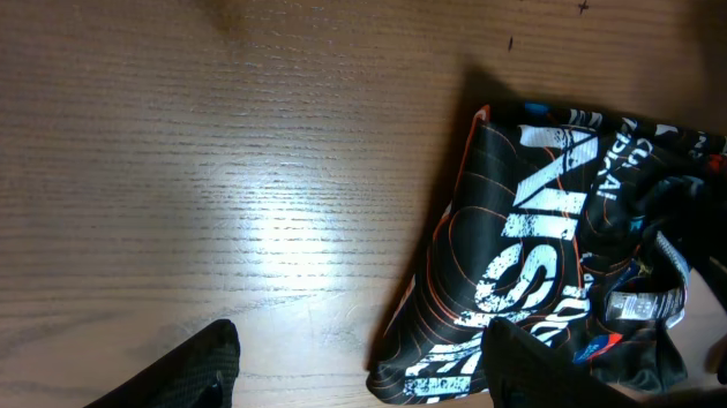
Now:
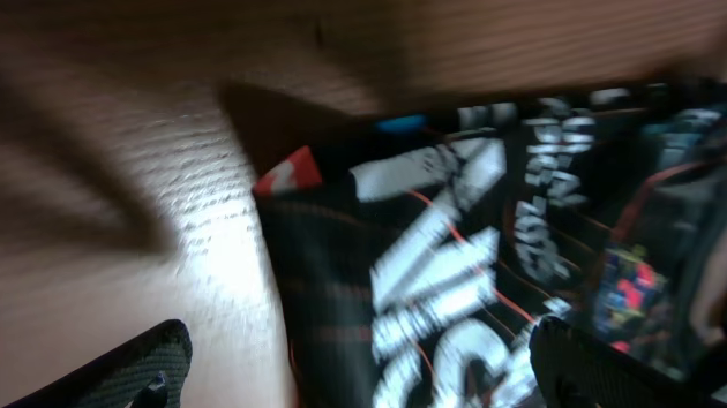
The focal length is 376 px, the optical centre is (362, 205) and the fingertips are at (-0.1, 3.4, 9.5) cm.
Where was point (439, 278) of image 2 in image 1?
[543, 207]
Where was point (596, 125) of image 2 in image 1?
[651, 148]
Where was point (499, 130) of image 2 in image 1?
[597, 132]
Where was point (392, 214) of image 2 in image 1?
[533, 157]
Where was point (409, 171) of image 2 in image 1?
[547, 137]
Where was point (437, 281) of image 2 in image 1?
[542, 208]
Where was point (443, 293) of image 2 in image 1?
[541, 218]
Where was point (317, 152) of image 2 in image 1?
[492, 110]
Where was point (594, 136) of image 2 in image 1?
[648, 154]
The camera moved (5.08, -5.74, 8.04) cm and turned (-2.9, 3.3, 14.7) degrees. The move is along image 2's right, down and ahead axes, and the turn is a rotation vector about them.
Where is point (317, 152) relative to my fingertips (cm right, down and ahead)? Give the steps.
Match in image 1: (492, 110)
Lens distortion: small
Corrected for the turn = (492, 110) rotated by (2.9, -3.3, -14.7) degrees = (440, 64)
Parallax in x = 440 - 317 = 123 px
Pixels from centre = 440 - 362 = 78 px
Depth = (focal length * move right - pixels from centre * move ahead) / parallax = (376 * 5.08 - 78 * 8.04) / 123 = (1910.08 - 627.12) / 123 = 1282.96 / 123 = 10.4 cm
Right of the camera = (x - centre x) * depth / focal length = (317 - 362) * 10.4 / 376 = -1.2 cm
Down from the camera = (y - centre y) * depth / focal length = (152 - 205) * 10.4 / 376 = -1.5 cm
From the fingertips = (right, down, depth) - fingertips = (-1.2, -1.5, 10.4) - (-0.1, 3.4, 9.5) = (-1.1, -4.9, 0.9) cm
Is that point where the fingertips would close? no
